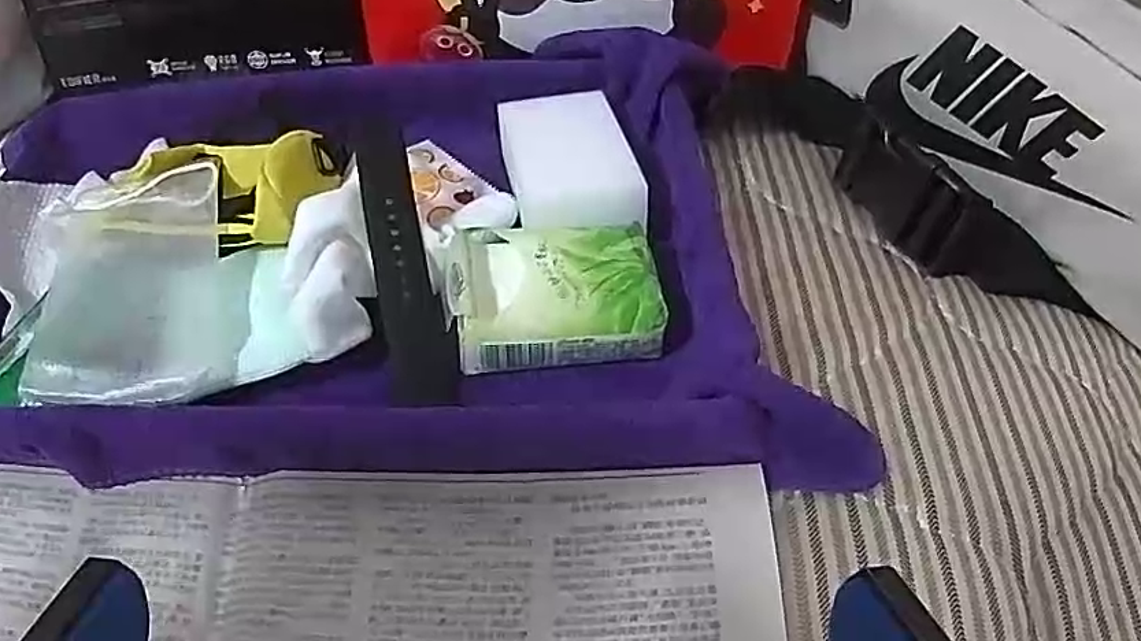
### Reading the image line by line, starting at the top like a page of text, which of the yellow pouch or the green tissue pack comes later?
A. the green tissue pack B. the yellow pouch
A

### Turn this picture upside down. Is the green tissue pack then on the left or right of the yellow pouch?
A. right B. left
B

### Scanning this photo from top to bottom, which do you reach first, the white sponge block at x=570, y=155 or the green tissue pack?
A. the green tissue pack B. the white sponge block
B

### If this picture were rotated 180 degrees, would the green tissue pack end up to the left or right of the yellow pouch?
A. left B. right
A

### Is the part of the purple cloth-lined tray at x=323, y=444 lost if only the left half of the frame is kept?
A. yes B. no
B

